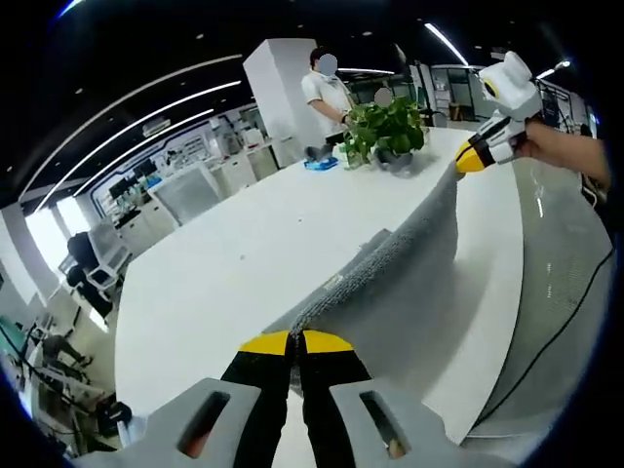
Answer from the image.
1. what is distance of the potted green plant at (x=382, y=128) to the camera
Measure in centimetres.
68.5 centimeters.
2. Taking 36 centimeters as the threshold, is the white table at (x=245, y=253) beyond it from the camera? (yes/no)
Yes.
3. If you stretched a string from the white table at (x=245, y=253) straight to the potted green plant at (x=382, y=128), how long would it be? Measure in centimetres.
67.7 centimeters.
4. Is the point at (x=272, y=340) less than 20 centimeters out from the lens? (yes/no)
Yes.
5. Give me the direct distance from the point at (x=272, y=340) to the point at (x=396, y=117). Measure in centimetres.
82.2 centimeters.
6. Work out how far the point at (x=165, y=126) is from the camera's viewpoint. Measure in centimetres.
474.8 centimeters.
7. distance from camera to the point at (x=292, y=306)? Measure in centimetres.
35.6 centimeters.
